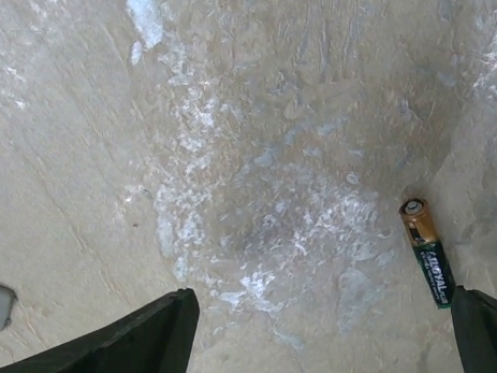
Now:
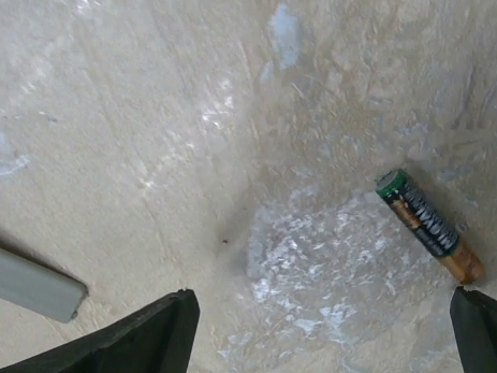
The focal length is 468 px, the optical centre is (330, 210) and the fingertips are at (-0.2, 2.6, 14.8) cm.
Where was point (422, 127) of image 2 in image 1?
[292, 85]
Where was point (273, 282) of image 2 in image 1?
[189, 259]
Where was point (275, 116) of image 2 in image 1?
[154, 95]
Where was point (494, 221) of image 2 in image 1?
[381, 168]
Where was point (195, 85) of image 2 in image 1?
[72, 74]
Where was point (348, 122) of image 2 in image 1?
[222, 90]
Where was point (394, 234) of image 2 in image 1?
[291, 195]
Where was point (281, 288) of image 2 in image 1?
[199, 264]
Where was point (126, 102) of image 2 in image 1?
[9, 100]
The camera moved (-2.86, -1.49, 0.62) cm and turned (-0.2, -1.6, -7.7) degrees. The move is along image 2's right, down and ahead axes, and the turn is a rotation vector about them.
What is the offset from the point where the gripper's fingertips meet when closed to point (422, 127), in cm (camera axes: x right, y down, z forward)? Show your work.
Match in image 1: (292, 85)
Lens distortion: small
With the camera's turn undone = (292, 85) rotated by (0.2, 1.6, 7.7) degrees = (322, 80)
Shift in x = 322 - 422 = -100 px
Pixels from centre = 322 - 330 = -8 px
Depth = (focal length * move right - pixels from centre * move ahead) / shift = (468 * (-2.86) - (-8) * 0.62) / (-100) = (-1338.48 - (-4.96)) / (-100) = -1333.52 / (-100) = 13.3 cm
Right of the camera = (x - centre x) * depth / focal length = (422 - 330) * 13.3 / 468 = 2.6 cm
Down from the camera = (y - centre y) * depth / focal length = (127 - 210) * 13.3 / 468 = -2.4 cm
From the fingertips = (right, down, depth) - fingertips = (2.6, -2.4, 13.3) - (-0.2, 2.6, 14.8) = (2.8, -5.0, -1.5) cm
Between the fingers? no
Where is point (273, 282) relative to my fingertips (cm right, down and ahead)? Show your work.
Match in image 1: (189, 259)
Lens distortion: small
With the camera's turn undone = (189, 259) rotated by (0.2, 1.6, 7.7) degrees = (198, 239)
Shift in x = 198 - 273 = -75 px
Pixels from centre = 198 - 330 = -132 px
Depth = (focal length * move right - pixels from centre * move ahead) / shift = (468 * (-2.86) - (-132) * 0.62) / (-75) = (-1338.48 - (-81.84)) / (-75) = -1256.64 / (-75) = 16.8 cm
Right of the camera = (x - centre x) * depth / focal length = (273 - 330) * 16.8 / 468 = -2.0 cm
Down from the camera = (y - centre y) * depth / focal length = (282 - 210) * 16.8 / 468 = 2.6 cm
From the fingertips = (right, down, depth) - fingertips = (-2.0, 2.6, 16.8) - (-0.2, 2.6, 14.8) = (-1.8, 0.0, 2.0) cm
Between the fingers? maybe
